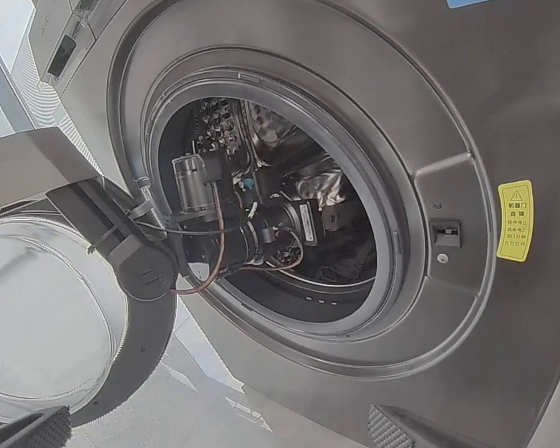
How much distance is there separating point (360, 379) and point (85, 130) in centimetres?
52.4

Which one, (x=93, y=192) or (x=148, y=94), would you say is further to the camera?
(x=148, y=94)

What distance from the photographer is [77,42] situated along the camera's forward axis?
298 mm

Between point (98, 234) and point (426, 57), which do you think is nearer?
point (426, 57)

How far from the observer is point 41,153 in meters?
0.22

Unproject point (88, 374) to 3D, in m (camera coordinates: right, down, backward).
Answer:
(-0.271, 0.219, -0.382)

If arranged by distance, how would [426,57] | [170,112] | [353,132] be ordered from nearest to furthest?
[426,57] < [353,132] < [170,112]

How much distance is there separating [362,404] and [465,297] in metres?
0.27

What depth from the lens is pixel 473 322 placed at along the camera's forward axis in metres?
0.23

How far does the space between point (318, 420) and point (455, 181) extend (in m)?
0.53

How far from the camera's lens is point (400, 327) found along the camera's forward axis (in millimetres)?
295

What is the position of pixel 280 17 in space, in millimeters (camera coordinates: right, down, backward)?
(4, -131, -187)

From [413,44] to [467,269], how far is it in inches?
5.96

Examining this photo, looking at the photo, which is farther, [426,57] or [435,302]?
[435,302]

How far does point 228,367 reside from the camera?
69.4cm

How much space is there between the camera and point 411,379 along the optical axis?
318 mm

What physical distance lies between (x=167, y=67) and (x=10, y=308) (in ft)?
1.23

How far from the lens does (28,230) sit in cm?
33.9

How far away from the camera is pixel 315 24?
7.04 inches

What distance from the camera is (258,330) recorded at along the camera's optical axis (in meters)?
0.49

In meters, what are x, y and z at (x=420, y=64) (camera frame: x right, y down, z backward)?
(0.077, -0.085, -0.161)

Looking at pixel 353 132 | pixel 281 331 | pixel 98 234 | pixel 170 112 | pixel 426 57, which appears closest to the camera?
pixel 426 57

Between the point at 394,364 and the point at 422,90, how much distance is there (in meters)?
0.28
